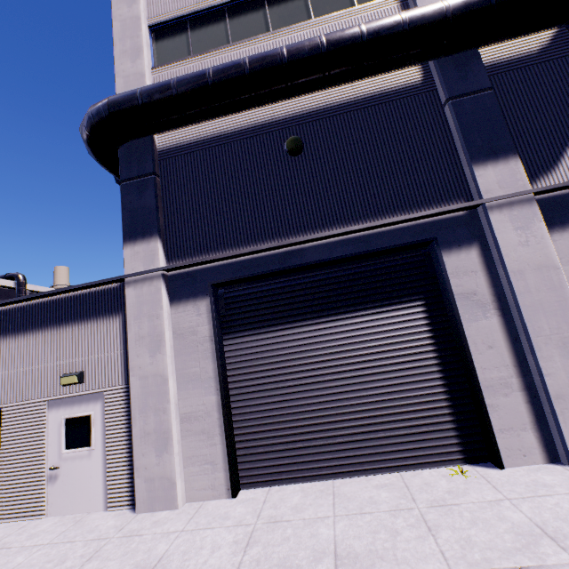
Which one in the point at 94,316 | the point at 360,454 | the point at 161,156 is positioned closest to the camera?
the point at 360,454

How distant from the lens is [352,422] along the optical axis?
585 centimetres

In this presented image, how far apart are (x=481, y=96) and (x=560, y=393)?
616 cm

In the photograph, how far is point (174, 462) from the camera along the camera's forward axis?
18.8ft

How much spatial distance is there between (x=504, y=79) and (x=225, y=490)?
10726 millimetres

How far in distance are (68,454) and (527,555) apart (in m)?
8.25

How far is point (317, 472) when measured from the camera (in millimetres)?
5777

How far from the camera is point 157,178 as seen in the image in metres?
7.21

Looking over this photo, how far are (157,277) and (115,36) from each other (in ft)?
24.4

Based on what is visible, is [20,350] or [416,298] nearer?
[416,298]

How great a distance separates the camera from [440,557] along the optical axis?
11.2 ft

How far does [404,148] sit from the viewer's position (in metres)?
6.48

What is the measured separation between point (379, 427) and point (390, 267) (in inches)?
132

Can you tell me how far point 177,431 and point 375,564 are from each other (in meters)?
4.17

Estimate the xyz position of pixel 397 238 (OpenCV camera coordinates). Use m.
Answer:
(2.44, -0.99, 6.12)

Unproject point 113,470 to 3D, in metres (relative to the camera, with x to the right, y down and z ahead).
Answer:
(-3.67, 4.00, 6.11)

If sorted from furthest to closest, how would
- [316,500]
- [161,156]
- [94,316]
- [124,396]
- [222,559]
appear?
[161,156] → [94,316] → [124,396] → [316,500] → [222,559]

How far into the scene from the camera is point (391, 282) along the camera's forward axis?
6.25m

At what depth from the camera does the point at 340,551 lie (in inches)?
148

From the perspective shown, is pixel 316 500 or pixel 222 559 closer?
pixel 222 559

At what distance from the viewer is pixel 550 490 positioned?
4.29 m

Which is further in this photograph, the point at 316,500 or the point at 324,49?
the point at 324,49

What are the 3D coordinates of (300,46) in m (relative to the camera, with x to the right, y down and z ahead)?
(0.35, -5.02, 6.00)
